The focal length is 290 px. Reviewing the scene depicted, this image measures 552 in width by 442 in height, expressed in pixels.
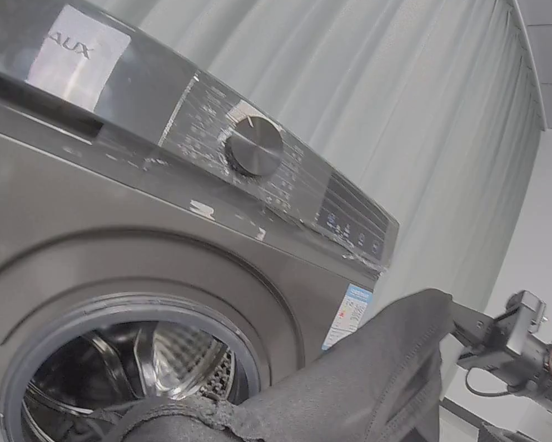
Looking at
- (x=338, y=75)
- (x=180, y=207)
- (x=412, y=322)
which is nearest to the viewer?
(x=412, y=322)

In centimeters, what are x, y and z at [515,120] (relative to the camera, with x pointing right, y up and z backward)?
(169.8, 84.9, -167.5)

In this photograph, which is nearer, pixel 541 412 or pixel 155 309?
pixel 155 309

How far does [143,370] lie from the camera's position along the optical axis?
1.785ft

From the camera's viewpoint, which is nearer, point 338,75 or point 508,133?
point 338,75

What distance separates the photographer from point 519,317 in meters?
0.18

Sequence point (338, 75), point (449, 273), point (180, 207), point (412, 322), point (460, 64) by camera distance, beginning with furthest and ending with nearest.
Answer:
point (449, 273) → point (460, 64) → point (338, 75) → point (180, 207) → point (412, 322)

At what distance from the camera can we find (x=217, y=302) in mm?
317

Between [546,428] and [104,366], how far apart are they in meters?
2.94

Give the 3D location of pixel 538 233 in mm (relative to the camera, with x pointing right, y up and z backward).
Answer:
(2169, 6, -1805)

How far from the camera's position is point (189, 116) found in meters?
0.26

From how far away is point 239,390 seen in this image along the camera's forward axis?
362 millimetres

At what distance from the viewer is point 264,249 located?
1.053 feet

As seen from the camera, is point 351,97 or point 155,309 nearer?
point 155,309

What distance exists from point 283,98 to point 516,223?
239.4 cm

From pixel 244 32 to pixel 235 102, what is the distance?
2.137ft

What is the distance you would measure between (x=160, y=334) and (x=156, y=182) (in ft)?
1.47

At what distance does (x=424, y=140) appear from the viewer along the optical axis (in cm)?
111.7

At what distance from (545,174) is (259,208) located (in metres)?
2.96

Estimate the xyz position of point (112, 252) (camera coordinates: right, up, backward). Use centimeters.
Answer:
(-15.0, -2.3, -25.3)

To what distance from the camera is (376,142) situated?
3.139ft

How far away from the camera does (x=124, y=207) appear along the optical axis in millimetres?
243

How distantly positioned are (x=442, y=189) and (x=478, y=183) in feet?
1.50
